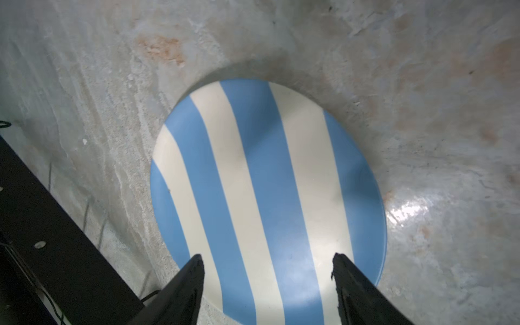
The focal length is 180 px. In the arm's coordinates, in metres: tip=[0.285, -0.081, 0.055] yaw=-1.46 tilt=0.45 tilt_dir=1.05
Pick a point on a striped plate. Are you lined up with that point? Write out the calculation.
Striped plate: at (266, 198)
Spot straight below the gripper: (290, 217)
Offset right in the image ≈ -0.020 m
Offset up in the image ≈ 0.011 m
Image right, in the arm's axes = (cos(yaw), sin(yaw)) = (cos(-1.46), sin(-1.46)) = (0.111, -0.994)
Image up, in the arm's axes = (-sin(yaw), cos(yaw)) = (0.994, 0.111)
Move = offset right * image right + offset up * image up = -0.020 * (0.111, -0.994) + 0.011 * (0.994, 0.111) = (0.009, 0.021) m
Goal = tip + move = (0.285, -0.081) + (0.009, 0.021) = (0.294, -0.060) m
Length of the move = sqrt(0.009^2 + 0.021^2) = 0.023 m
Lined up (within 0.02 m)? 0.023 >= 0.02, so no
